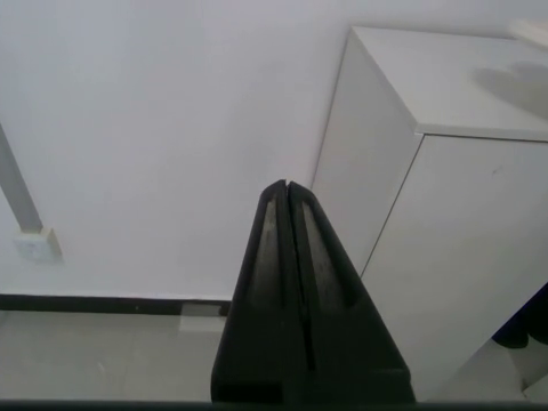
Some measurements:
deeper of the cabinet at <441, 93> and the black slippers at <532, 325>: the black slippers
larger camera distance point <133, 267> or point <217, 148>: point <133, 267>
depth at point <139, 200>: 0.652m
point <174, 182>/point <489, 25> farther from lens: point <174, 182>
